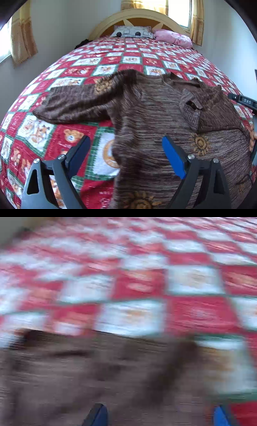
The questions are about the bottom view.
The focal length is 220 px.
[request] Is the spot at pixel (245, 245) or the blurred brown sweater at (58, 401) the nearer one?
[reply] blurred brown sweater at (58, 401)
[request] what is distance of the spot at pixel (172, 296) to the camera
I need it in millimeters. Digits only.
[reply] 315
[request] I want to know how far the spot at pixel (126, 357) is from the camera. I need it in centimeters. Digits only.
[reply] 20.7
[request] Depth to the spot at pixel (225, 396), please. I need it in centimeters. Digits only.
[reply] 16.3
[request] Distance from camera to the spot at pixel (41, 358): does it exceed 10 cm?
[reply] yes
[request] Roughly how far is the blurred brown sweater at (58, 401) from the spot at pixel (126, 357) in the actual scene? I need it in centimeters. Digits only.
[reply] 7.9
